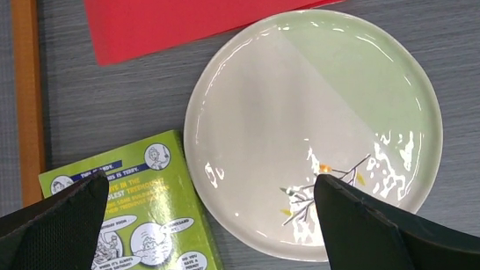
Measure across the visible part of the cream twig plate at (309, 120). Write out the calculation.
True size: about 21.1 cm
Opposite edges: (198, 192), (423, 70)
Size in the image = sqrt((423 - 198)^2 + (192 - 70)^2) = 256 px
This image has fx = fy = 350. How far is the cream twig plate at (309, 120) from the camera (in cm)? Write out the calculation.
Depth = focal length * true size / size in the image = 350 * 21.1 / 256 = 28.8 cm
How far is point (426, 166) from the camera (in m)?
0.286
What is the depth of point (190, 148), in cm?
30.1
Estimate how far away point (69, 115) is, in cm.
33.0
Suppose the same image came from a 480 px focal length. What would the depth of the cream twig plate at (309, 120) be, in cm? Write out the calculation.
Depth = focal length * true size / size in the image = 480 * 21.1 / 256 = 39.6 cm
